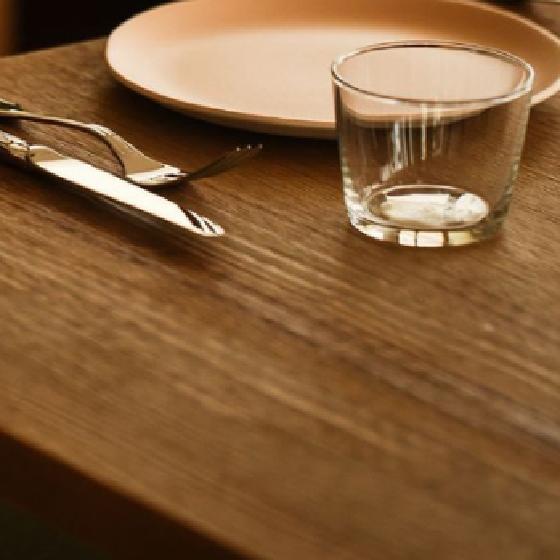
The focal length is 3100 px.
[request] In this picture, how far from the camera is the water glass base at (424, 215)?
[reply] The distance from the camera to the water glass base at (424, 215) is 1.27m.
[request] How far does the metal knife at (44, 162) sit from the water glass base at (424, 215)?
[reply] The actual distance between the water glass base at (424, 215) and the metal knife at (44, 162) is close to 0.16m.
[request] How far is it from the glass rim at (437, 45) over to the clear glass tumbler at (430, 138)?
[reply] The estimated distance from the clear glass tumbler at (430, 138) to the glass rim at (437, 45) is 0.07m.
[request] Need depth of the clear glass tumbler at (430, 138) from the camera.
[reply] The estimated depth of the clear glass tumbler at (430, 138) from the camera is 1.29m.
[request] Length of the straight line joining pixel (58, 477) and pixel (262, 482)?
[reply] Measured point to point, pixel (58, 477) and pixel (262, 482) are 0.07m apart.
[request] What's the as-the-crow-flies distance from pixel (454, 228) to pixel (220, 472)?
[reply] The distance separating pixel (454, 228) and pixel (220, 472) is roughly 0.21m.
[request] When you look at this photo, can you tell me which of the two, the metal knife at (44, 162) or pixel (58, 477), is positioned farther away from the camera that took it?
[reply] Of the pair the metal knife at (44, 162) and pixel (58, 477), the one farther out is the metal knife at (44, 162).
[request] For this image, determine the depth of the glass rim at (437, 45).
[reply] The camera depth at the glass rim at (437, 45) is 1.35m.
